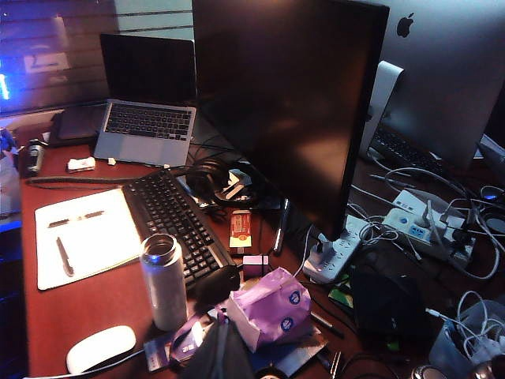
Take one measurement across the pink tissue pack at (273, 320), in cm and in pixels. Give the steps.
Physical size ≈ 10.9 cm
Opposite edges: (254, 285), (284, 340)
Size in the image = sqrt((284 - 254)^2 + (340 - 285)^2) = 63 px
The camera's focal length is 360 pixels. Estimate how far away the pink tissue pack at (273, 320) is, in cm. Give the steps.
Distance from the camera = focal length * physical size / size in the image = 360 * 10.9 / 63 = 62.3 cm
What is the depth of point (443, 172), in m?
1.146
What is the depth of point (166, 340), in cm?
66.7
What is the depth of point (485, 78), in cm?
93.1
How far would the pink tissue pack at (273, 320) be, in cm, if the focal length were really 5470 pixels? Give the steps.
Distance from the camera = focal length * physical size / size in the image = 5470 * 10.9 / 63 = 946.4 cm
